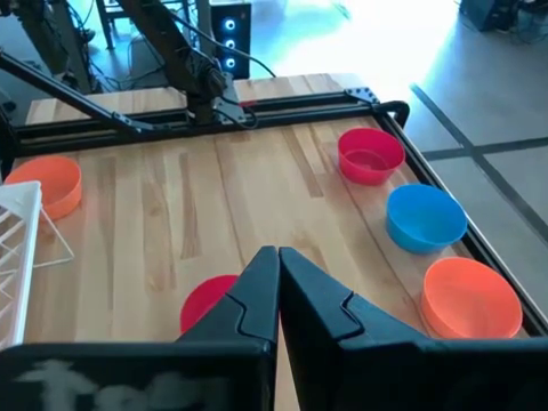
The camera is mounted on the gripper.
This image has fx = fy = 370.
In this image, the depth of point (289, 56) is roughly 2.836 meters.
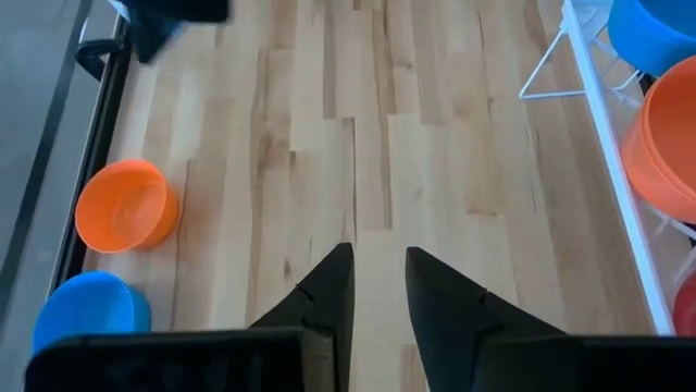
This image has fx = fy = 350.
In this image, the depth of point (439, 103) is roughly 0.466 meters.
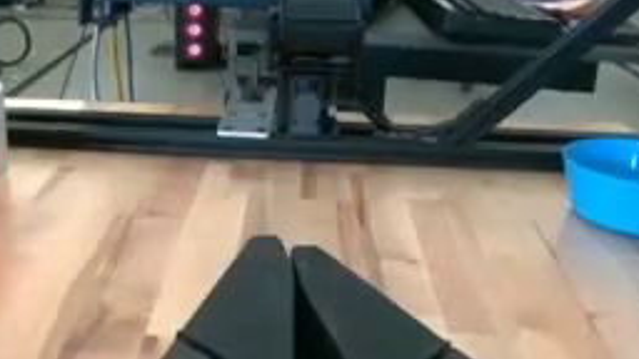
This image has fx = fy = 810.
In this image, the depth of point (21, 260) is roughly 0.448 meters.
